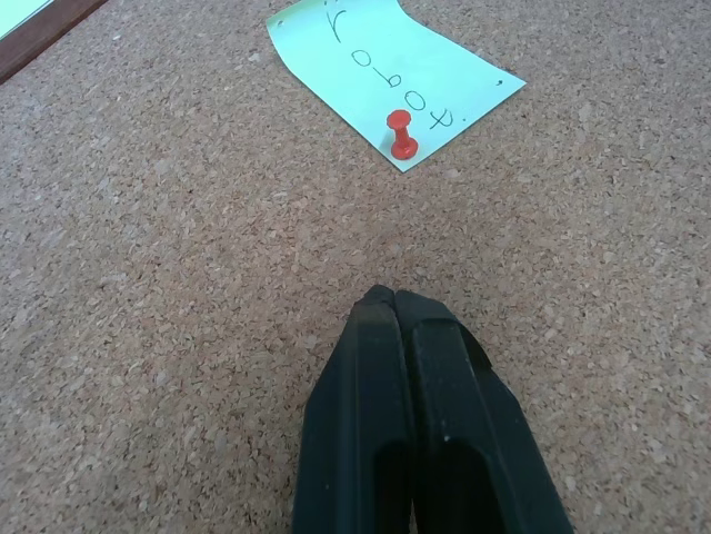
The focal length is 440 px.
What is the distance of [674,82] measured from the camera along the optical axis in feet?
0.436

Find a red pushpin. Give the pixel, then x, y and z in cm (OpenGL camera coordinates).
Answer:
(401, 134), at (1.3, 3.8, -12.0)

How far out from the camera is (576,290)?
104 millimetres

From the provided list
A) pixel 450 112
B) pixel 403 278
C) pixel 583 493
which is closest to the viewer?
pixel 583 493

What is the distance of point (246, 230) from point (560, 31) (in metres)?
0.128

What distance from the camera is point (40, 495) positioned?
0.092 m

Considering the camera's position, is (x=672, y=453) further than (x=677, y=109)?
No

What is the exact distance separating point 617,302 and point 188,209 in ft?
0.376

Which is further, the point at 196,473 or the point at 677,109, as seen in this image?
the point at 677,109

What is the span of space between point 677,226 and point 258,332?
0.110 meters

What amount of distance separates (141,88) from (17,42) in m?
0.062

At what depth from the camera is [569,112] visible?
0.130m

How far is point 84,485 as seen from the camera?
92mm

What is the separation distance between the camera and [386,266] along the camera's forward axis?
0.111m

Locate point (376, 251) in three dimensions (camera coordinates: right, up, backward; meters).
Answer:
(0.006, 0.005, -0.113)

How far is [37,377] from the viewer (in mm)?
104

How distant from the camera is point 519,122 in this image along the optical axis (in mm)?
130

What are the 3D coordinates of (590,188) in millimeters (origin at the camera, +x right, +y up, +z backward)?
(65, 23, -117)
